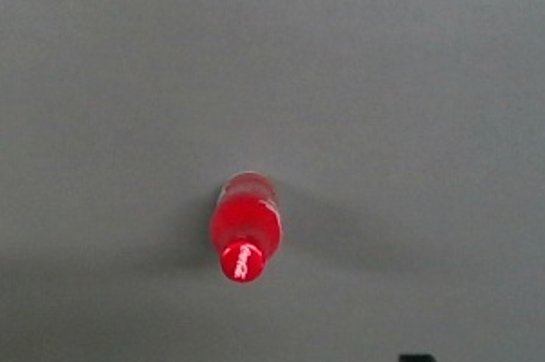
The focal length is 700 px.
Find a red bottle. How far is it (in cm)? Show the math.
Pixel: (246, 227)
Endpoints: (210, 227), (282, 227)
Size in the image = 282 − 210 = 72 px
Physical size ≈ 5.0 cm
Depth = focal length × physical size ÷ size in the image = 700 × 5.0 ÷ 72 = 48.6 cm
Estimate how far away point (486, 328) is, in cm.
61.4
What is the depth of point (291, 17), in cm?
59.2
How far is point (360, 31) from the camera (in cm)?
59.1
